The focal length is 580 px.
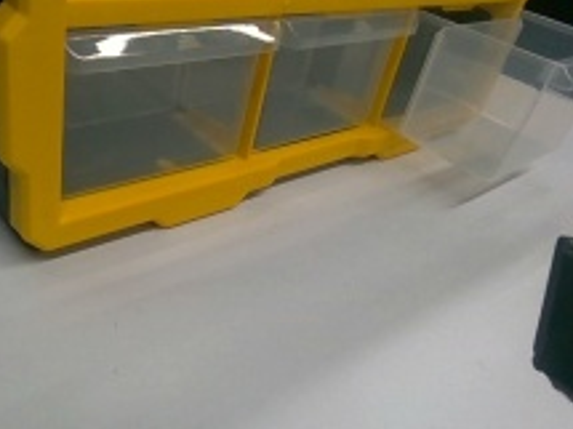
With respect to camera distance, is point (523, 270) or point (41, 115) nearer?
point (41, 115)

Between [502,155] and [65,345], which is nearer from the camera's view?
[65,345]

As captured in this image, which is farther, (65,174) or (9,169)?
(65,174)

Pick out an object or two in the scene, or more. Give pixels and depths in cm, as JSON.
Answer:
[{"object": "drawer", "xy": [513, 83], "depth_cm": 35.3}, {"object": "cabinet", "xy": [25, 97], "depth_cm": 20.7}]

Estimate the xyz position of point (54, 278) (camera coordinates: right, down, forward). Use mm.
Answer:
(-106, 29, 252)

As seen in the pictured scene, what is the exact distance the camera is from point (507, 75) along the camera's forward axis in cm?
35.2

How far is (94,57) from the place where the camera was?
219 mm

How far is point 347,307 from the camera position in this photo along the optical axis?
0.287m

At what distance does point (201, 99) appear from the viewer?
29.1 centimetres

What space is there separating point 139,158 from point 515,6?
1.041 ft

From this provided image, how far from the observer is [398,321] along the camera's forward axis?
289mm

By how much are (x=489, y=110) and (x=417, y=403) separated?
194mm

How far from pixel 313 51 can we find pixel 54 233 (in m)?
0.178

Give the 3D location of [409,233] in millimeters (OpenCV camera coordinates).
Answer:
(70, 11, 356)

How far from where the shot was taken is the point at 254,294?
0.913 feet

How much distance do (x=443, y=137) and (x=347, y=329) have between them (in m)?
0.168

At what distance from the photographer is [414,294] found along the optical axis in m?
0.310

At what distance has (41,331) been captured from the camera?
227 mm
